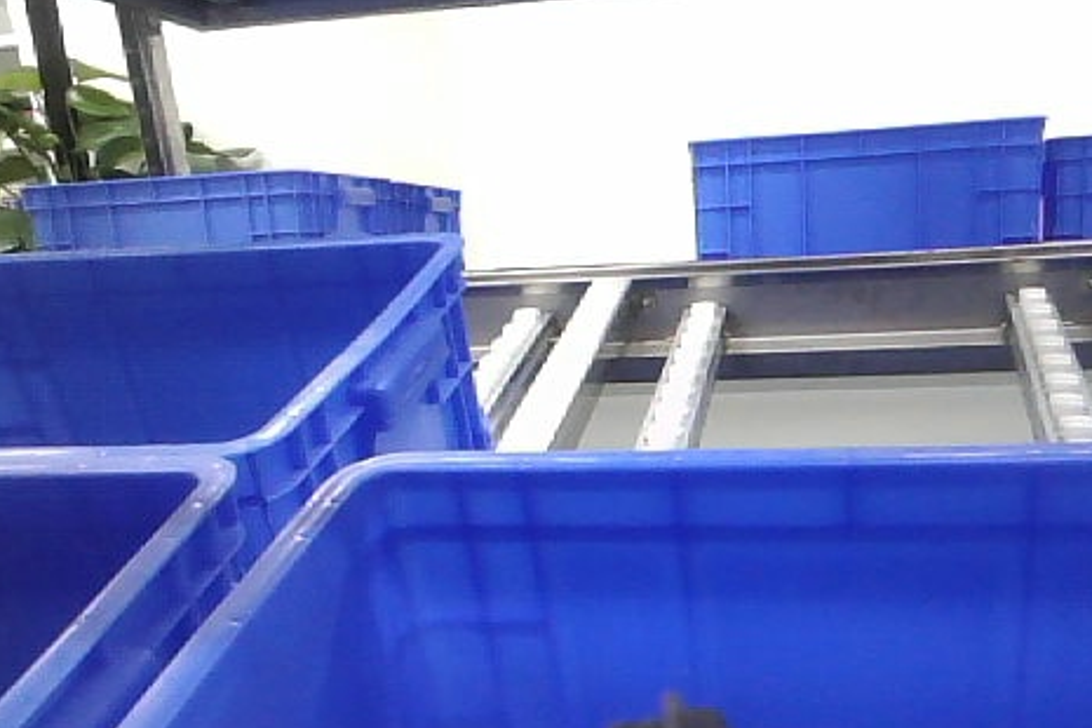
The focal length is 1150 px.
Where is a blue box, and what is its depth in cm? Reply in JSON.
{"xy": [956, 184], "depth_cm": 142.4}
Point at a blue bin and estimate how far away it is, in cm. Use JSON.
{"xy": [1064, 700], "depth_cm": 49.1}
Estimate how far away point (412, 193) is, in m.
1.93
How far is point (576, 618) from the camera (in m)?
0.51
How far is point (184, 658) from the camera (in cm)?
38.2
